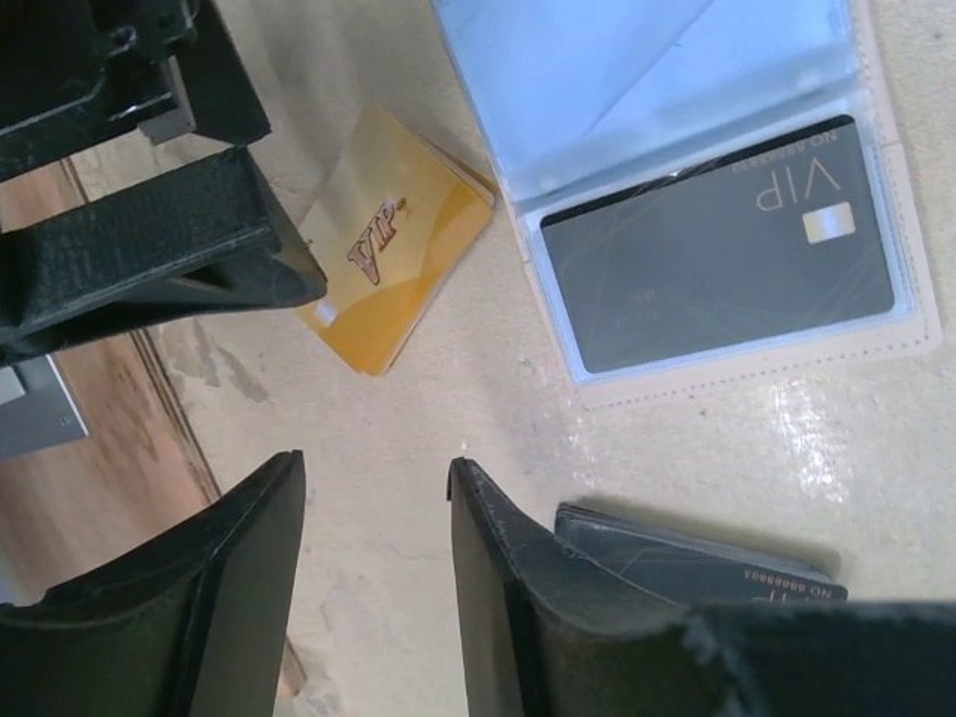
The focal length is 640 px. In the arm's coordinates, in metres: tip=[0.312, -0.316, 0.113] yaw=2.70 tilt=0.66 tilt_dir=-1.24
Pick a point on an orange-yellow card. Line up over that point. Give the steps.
Orange-yellow card: pixel (402, 209)
Spot straight below the gripper: (519, 339)
Error right in the image ~ -0.041 m
Error up in the image ~ 0.044 m
Image right, in the arm's axes = (cos(yaw), sin(yaw)) = (cos(2.70), sin(2.70)) = (-0.904, 0.427)
Image up, in the arm's axes = (-sin(yaw), cos(yaw)) = (-0.427, -0.904)
Move = error right * image right + error up * image up = -0.041 * (-0.904, 0.427) + 0.044 * (-0.427, -0.904) = (0.018, -0.057) m
Target = tip + move = (0.312, -0.316) + (0.018, -0.057) = (0.330, -0.373) m
Length of the move = sqrt(0.018**2 + (-0.057)**2) = 0.060 m
Lined up before moving (within 0.02 m)? 0.060 >= 0.02, so no
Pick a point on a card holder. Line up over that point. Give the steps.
Card holder: pixel (710, 200)
Spot straight below the gripper: (519, 339)
Error right in the image ~ 0.055 m
Error up in the image ~ 0.054 m
Image right, in the arm's axes = (cos(yaw), sin(yaw)) = (cos(2.70), sin(2.70)) = (-0.904, 0.427)
Image up, in the arm's axes = (-sin(yaw), cos(yaw)) = (-0.427, -0.904)
Move = error right * image right + error up * image up = 0.055 * (-0.904, 0.427) + 0.054 * (-0.427, -0.904) = (-0.073, -0.025) m
Target = tip + move = (0.312, -0.316) + (-0.073, -0.025) = (0.239, -0.341) m
Length of the move = sqrt((-0.073)**2 + (-0.025)**2) = 0.077 m
Lined up before moving (within 0.02 m)? 0.077 >= 0.02, so no
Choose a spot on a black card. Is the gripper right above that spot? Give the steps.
Black card: pixel (728, 254)
Spot straight below the gripper: (519, 339)
Error right in the image ~ 0.063 m
Error up in the image ~ 0.038 m
Image right, in the arm's axes = (cos(yaw), sin(yaw)) = (cos(2.70), sin(2.70)) = (-0.904, 0.427)
Image up, in the arm's axes = (-sin(yaw), cos(yaw)) = (-0.427, -0.904)
Move = error right * image right + error up * image up = 0.063 * (-0.904, 0.427) + 0.038 * (-0.427, -0.904) = (-0.073, -0.007) m
Target = tip + move = (0.312, -0.316) + (-0.073, -0.007) = (0.239, -0.323) m
Length of the move = sqrt((-0.073)**2 + (-0.007)**2) = 0.073 m
Lined up (within 0.02 m)? 0.073 >= 0.02, so no
